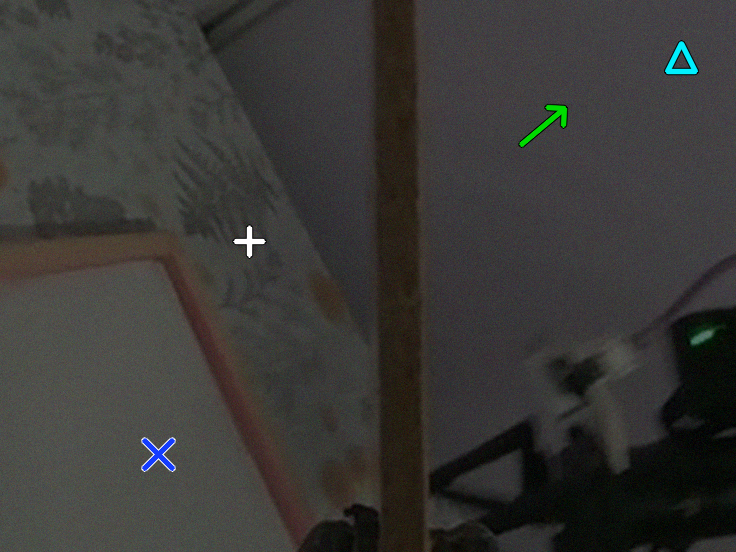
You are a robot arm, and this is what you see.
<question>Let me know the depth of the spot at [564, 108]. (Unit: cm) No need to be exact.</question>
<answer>I'd estimate 89 cm.</answer>
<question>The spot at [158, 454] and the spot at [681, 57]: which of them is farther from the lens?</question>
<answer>The spot at [681, 57] lies farther out.</answer>
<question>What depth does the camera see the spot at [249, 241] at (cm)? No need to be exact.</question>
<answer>The depth is 83 cm.</answer>
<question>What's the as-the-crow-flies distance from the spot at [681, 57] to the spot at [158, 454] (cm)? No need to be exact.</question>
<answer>~49 cm</answer>
